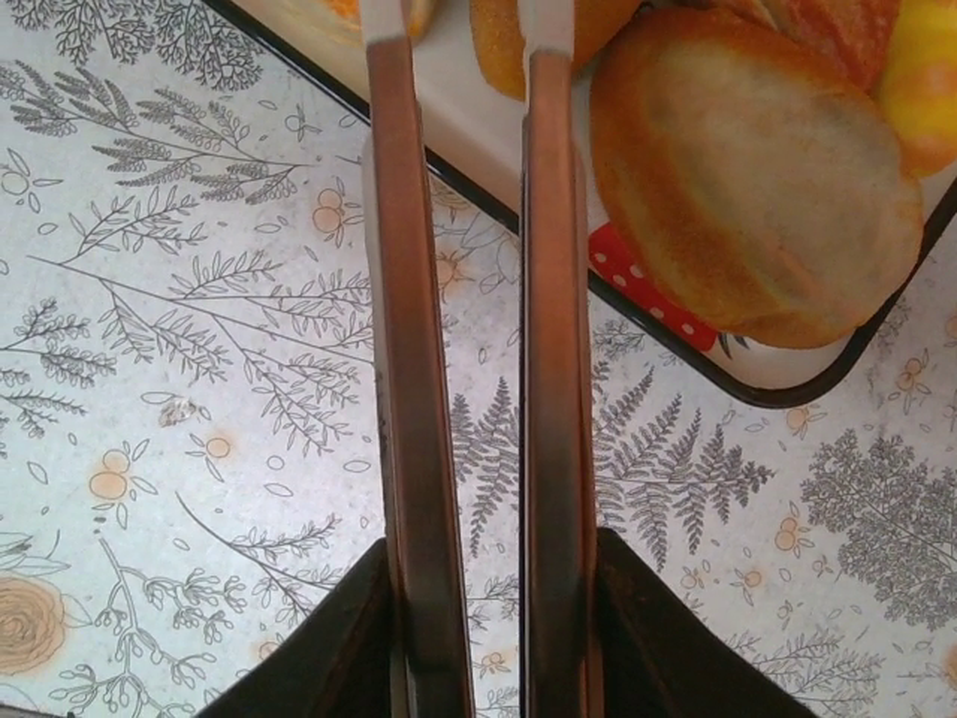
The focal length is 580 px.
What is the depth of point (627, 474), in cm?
25.8
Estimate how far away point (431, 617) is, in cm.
7.6
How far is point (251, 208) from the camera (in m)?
0.216
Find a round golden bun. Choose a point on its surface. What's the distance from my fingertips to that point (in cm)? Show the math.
Where the fingertips would meet: at (492, 559), depth ≈ 9.6 cm
Round golden bun: at (755, 165), depth ≈ 18.5 cm
Ahead = object depth − fingertip depth = 18.5 − 9.6 = 8.9 cm
Right of the fingertips ≈ 8.6 cm
Down from the fingertips ≈ -9.6 cm
Straight-line distance = √(ahead² + right² + down²) = √(8.9² + 8.6² + (-9.6)²) = 15.7 cm
